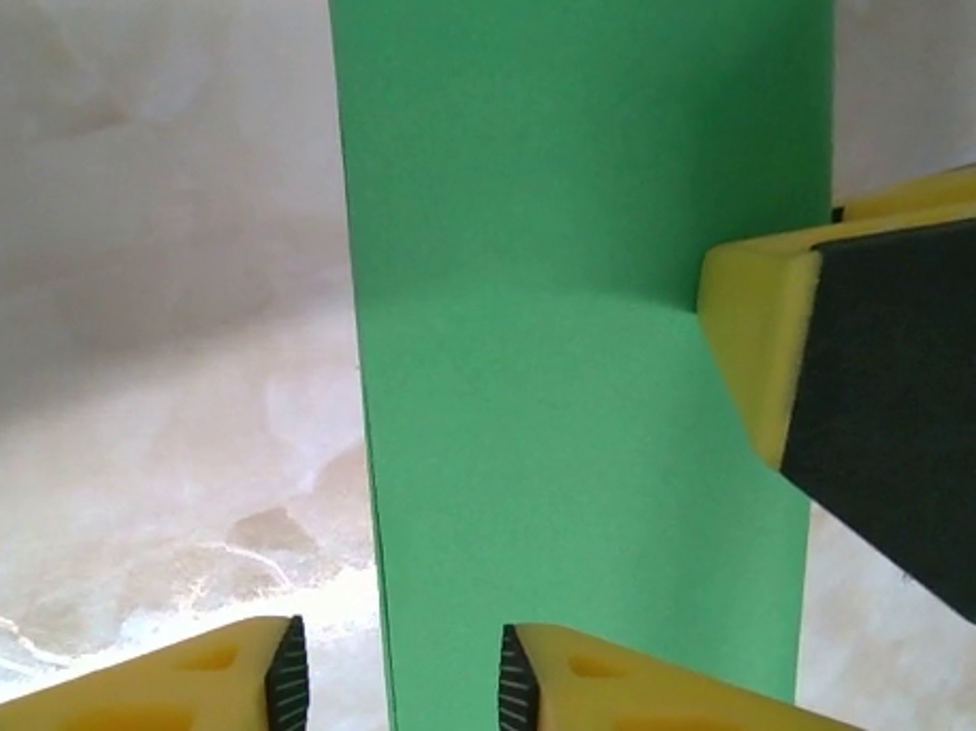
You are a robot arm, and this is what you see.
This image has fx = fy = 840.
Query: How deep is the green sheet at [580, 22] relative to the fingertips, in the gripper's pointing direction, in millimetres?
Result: 86 mm
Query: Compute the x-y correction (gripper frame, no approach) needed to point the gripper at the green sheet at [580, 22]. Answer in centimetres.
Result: right by 3.0 cm and up by 6.0 cm
